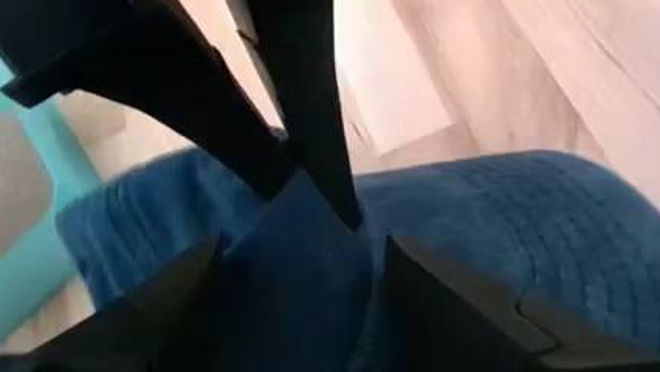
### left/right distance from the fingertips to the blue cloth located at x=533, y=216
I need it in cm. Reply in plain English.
Just about 5.8 centimeters to the right.

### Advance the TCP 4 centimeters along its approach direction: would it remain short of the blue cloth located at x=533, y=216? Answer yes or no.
no

